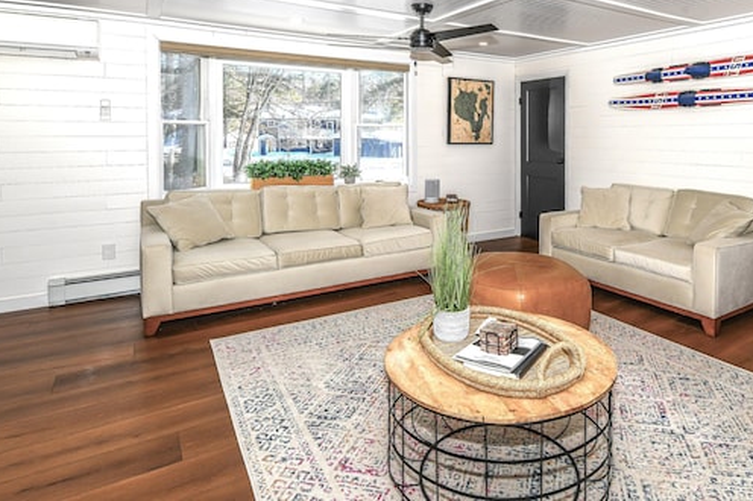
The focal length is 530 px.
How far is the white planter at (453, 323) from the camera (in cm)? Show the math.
Edges: (431, 325), (470, 325)
Actual size ≈ 16.7 cm
Apparent size = 470 − 431 = 39 px
Distance from the camera = focal length × actual size ÷ apparent size = 530 × 16.7 ÷ 39 = 226.9 cm
